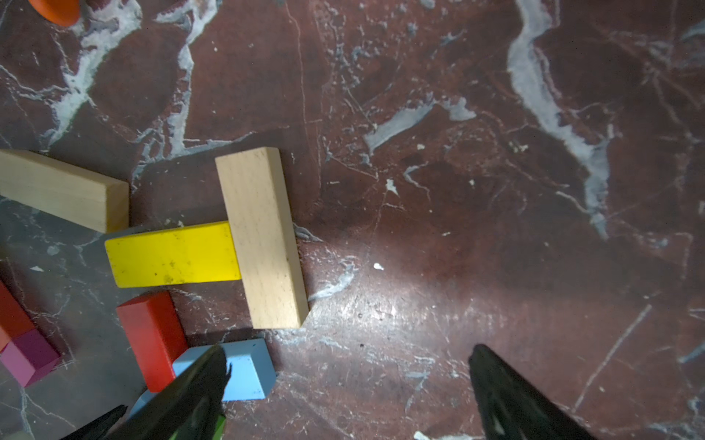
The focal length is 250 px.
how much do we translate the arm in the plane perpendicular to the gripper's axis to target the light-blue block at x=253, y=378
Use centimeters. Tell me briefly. Roughly 6 centimeters to the left and 6 centimeters down.
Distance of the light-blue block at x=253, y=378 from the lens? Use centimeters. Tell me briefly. Looks like 15 centimeters.
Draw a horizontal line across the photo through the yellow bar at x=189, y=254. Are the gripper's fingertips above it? No.
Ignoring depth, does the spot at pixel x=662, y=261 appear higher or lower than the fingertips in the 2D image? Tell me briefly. In the 2D image, the spot at pixel x=662, y=261 appears higher than the fingertips.
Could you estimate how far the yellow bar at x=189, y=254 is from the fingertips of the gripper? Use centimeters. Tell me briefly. approx 11 centimeters
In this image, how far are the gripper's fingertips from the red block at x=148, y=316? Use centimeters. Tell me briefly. About 14 centimeters from the red block at x=148, y=316.
